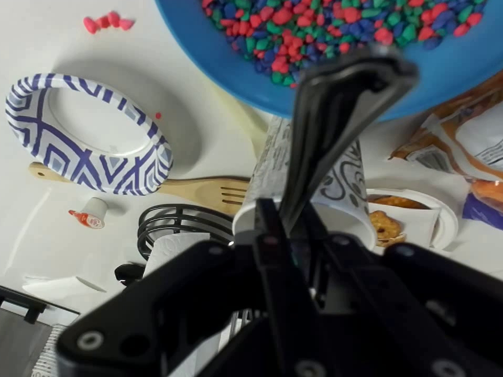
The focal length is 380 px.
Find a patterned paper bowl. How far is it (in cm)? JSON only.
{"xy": [129, 173], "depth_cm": 39.6}
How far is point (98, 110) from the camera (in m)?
0.358
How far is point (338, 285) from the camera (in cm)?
11.0
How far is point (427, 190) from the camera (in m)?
0.345
